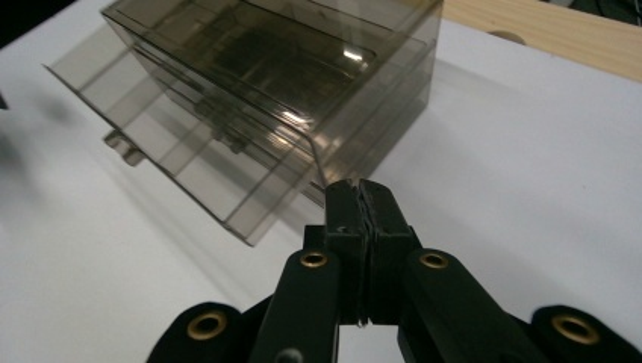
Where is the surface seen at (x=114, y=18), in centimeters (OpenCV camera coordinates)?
(-16.3, -12.9, 25.8)

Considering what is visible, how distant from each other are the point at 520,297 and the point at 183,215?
0.26 m

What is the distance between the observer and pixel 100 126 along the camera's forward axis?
357mm

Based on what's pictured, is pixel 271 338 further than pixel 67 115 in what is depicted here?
No

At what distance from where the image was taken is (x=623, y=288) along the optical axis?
204 mm

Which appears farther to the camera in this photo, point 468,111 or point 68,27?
point 68,27

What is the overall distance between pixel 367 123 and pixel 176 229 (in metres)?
0.18

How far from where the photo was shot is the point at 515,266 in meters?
0.22

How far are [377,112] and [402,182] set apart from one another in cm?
7.0

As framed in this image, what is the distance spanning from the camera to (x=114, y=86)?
10.96 inches

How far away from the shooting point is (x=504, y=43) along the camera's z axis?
314 mm

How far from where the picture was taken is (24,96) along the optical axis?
406mm

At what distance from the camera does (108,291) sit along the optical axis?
26.3 cm

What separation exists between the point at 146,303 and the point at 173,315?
2.7 centimetres

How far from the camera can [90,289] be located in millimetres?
266

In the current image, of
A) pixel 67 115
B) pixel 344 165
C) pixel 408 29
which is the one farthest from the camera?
pixel 67 115

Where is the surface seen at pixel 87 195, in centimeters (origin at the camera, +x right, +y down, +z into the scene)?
(-22.5, 1.4, 31.5)

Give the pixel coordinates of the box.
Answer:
(265, 99)
